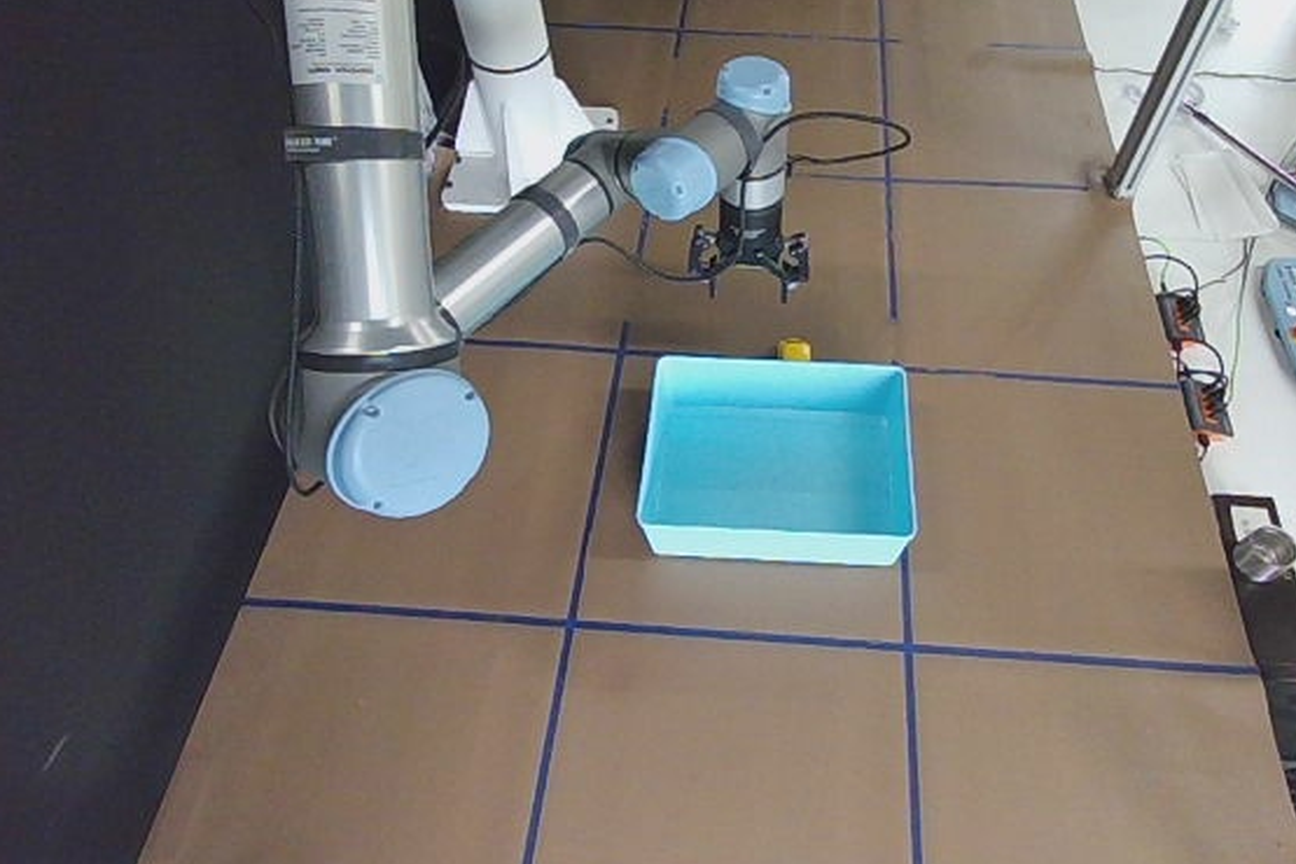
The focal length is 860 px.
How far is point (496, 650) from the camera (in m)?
1.004
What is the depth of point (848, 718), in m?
0.961
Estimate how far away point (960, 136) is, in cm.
153.1
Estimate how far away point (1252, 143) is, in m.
1.667
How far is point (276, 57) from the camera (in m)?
0.577
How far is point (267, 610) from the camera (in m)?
1.032
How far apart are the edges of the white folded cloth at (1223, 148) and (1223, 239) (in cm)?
21.9
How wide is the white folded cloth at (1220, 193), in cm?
17.5
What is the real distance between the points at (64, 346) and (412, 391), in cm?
47.1
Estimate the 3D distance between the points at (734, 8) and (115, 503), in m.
1.400
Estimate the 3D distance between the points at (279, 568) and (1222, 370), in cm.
134.1
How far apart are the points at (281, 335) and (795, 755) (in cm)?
93.0
